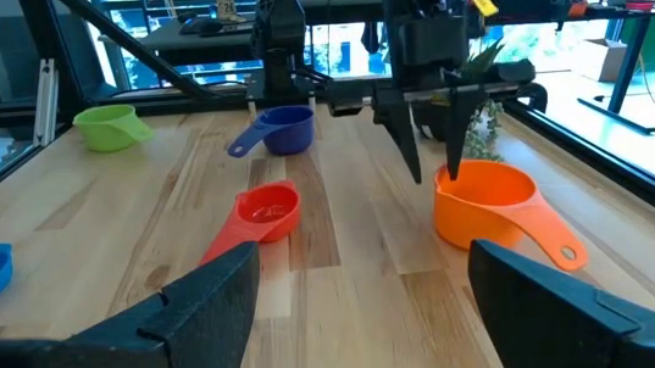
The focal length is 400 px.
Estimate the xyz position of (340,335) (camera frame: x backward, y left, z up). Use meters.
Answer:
(-0.270, -0.009, -0.104)

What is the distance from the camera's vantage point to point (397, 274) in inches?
12.64

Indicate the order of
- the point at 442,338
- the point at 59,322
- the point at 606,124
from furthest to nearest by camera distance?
the point at 606,124 > the point at 59,322 > the point at 442,338

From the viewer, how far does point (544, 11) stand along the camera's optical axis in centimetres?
233.6

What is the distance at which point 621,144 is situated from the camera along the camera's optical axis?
254.8 centimetres

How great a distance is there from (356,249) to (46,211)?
346 mm

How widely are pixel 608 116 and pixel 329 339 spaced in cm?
347.3

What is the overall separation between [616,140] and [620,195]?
272.7 centimetres

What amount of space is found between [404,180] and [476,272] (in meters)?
0.363

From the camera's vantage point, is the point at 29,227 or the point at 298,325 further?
the point at 29,227

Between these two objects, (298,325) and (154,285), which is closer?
(298,325)

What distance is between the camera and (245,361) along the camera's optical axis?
256 millimetres

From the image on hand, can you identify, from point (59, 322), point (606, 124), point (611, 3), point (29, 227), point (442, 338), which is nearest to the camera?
point (442, 338)

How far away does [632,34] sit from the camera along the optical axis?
2.677 meters

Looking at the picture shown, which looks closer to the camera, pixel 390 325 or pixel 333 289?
pixel 390 325

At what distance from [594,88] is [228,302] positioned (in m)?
4.179

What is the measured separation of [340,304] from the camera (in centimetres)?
29.6

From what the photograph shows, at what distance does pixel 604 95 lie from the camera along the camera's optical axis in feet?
10.754

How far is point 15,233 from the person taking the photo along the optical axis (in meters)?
0.397

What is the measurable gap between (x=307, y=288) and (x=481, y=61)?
15.19 inches

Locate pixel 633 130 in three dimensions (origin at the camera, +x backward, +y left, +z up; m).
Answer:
(-2.708, -2.123, 0.368)

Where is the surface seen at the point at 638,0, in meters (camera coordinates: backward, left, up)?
(-2.568, -2.037, 1.202)

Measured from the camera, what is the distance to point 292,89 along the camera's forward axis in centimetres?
70.9
